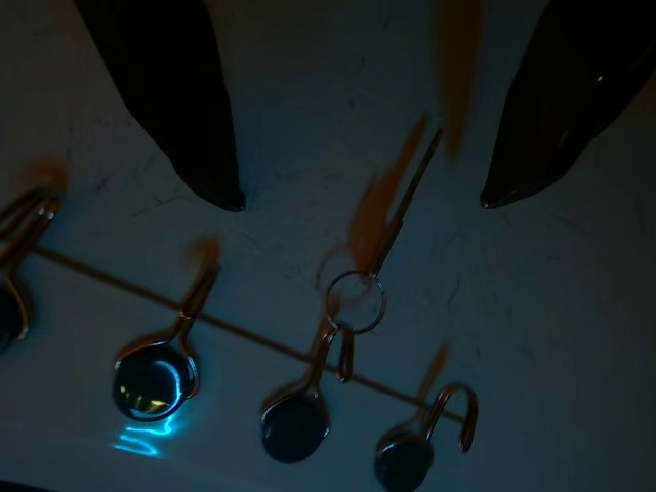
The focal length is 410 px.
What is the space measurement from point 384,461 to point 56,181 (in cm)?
13.7

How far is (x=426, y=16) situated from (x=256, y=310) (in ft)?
0.309

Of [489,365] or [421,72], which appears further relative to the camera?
[489,365]

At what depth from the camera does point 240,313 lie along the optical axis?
122 mm

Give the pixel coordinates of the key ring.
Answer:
[356, 299]

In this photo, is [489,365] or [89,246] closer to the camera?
[89,246]

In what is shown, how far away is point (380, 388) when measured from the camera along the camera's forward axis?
14.2 cm

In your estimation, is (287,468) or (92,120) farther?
(287,468)

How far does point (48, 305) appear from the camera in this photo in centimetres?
10.8

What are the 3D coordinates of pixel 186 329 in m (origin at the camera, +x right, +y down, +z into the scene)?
(-0.041, 0.022, 0.119)

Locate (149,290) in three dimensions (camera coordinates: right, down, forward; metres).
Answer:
(-0.050, 0.010, 0.114)

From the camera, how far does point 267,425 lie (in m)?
0.131

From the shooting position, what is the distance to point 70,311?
11.0cm

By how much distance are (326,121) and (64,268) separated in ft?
0.263

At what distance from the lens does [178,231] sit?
11.3 cm

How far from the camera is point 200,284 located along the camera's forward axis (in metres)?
0.117

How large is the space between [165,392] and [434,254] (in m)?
0.092

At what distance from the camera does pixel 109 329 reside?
113mm
